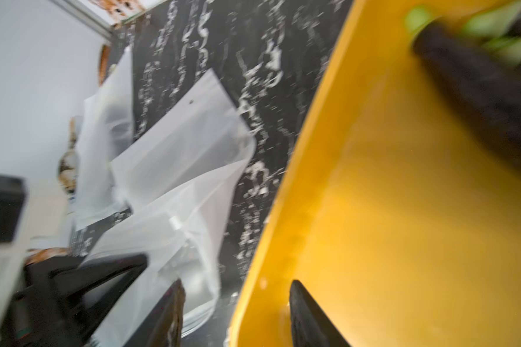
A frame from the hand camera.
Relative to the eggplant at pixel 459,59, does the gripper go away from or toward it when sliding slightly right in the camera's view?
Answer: toward
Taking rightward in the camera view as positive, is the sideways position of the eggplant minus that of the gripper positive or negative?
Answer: positive
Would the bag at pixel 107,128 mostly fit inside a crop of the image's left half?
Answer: yes
